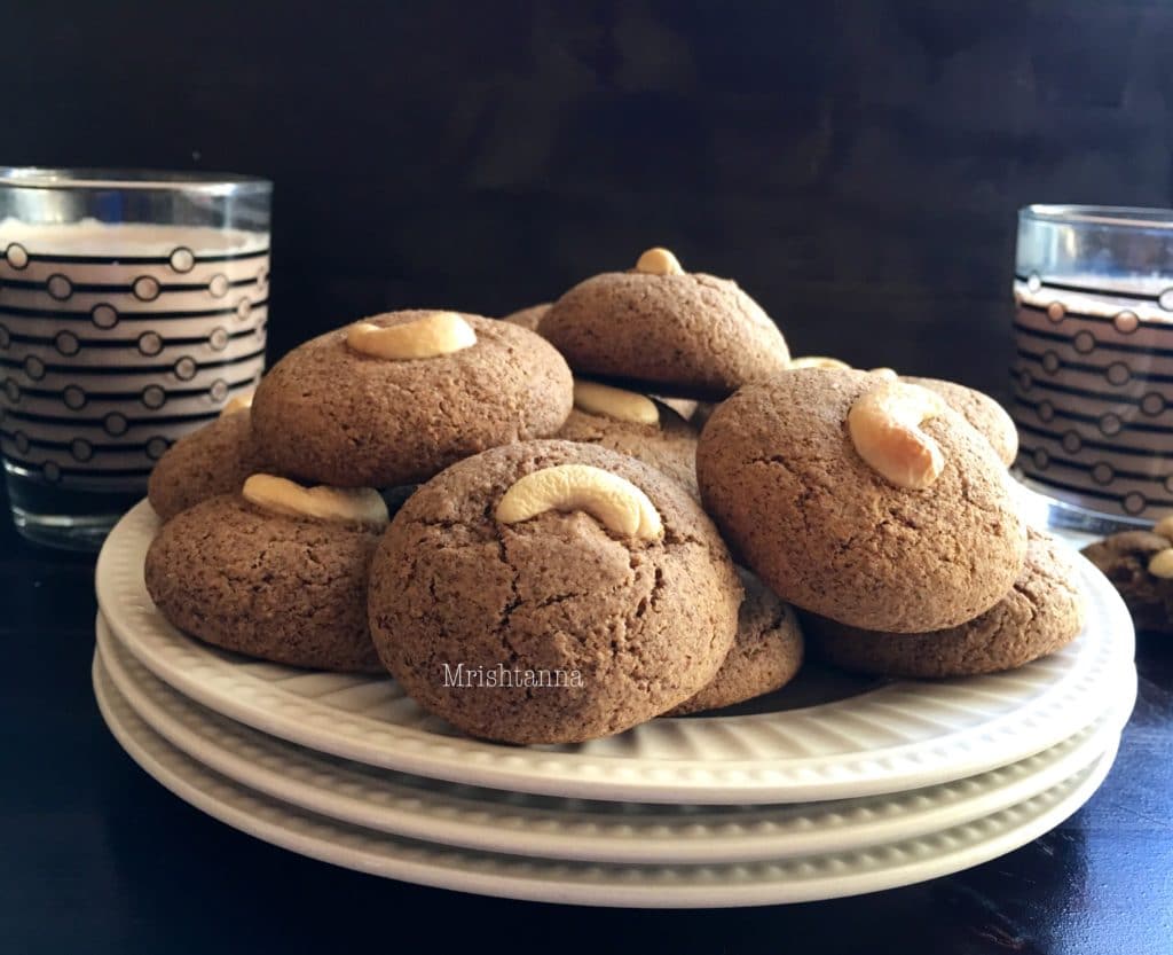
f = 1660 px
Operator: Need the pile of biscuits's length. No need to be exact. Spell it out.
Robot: seven inches
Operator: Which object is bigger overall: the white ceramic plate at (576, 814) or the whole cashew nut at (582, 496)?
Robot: the white ceramic plate
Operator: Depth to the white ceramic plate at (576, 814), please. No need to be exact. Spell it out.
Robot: eleven inches
